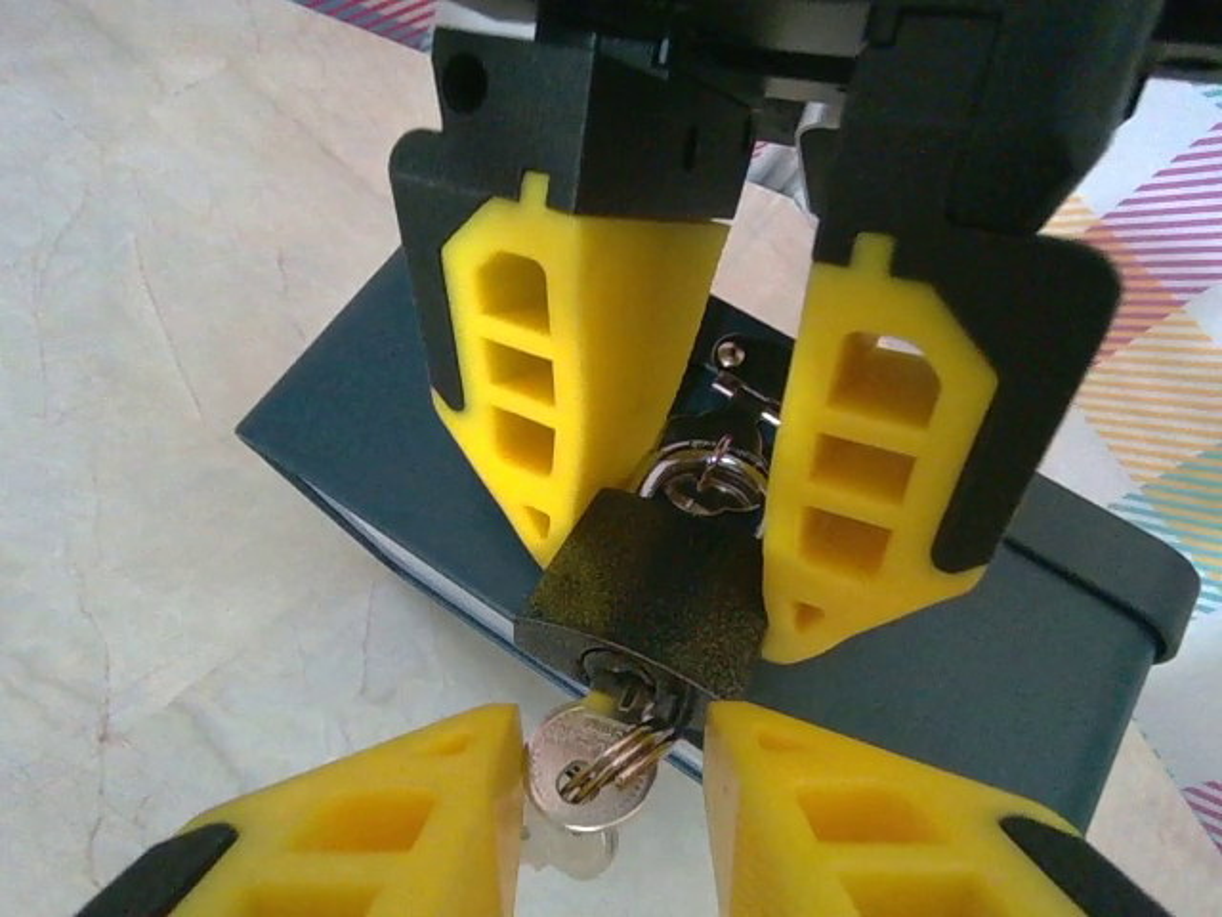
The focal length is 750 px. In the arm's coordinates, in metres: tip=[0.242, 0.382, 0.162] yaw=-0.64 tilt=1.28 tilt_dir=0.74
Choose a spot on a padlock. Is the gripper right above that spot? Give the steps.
Padlock: pixel (650, 608)
Spot straight below the gripper: (607, 748)
Gap right in the image ≈ 0.002 m
Gap up in the image ≈ 0.016 m
Image right, in the arm's axes = (cos(yaw), sin(yaw)) = (cos(-0.64), sin(-0.64)) = (0.802, -0.597)
Image up, in the arm's axes = (-sin(yaw), cos(yaw)) = (0.597, 0.802)
Move = gap right × image right + gap up × image up = 0.002 × (0.802, -0.597) + 0.016 × (0.597, 0.802) = (0.011, 0.012) m
New position = tip + move = (0.242, 0.382) + (0.011, 0.012) = (0.253, 0.394) m
Distance to move = √(0.011² + 0.012²) = 0.016 m
Lined up (within 0.02 m)? 0.016 < 0.02, so yes
